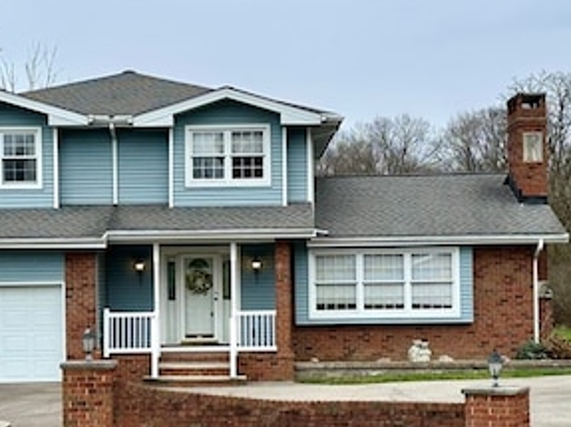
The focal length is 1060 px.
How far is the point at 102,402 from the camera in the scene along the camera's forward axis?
38.8 feet

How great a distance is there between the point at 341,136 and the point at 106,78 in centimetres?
3149

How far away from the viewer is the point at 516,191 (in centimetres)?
2470

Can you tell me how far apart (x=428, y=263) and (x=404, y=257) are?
527mm

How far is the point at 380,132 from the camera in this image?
59.4 m

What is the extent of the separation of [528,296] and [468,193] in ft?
11.2

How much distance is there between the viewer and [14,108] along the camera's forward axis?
22245 millimetres

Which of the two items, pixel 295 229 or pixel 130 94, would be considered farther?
pixel 130 94

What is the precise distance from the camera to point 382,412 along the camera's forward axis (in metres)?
11.9

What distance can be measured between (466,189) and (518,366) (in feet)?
17.5

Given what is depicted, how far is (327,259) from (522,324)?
171 inches

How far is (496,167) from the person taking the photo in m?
52.1

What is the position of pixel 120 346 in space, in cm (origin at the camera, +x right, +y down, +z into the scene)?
(-326, 263, 2071)

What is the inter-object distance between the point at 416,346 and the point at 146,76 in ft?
33.2

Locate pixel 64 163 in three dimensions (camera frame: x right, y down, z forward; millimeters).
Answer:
(-4756, -1070, 22664)

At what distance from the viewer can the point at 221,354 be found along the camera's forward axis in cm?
2097

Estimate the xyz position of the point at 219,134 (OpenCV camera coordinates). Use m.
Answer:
(-1.41, -1.70, 22.62)

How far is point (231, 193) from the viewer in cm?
2258

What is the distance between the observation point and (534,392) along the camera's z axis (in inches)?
693
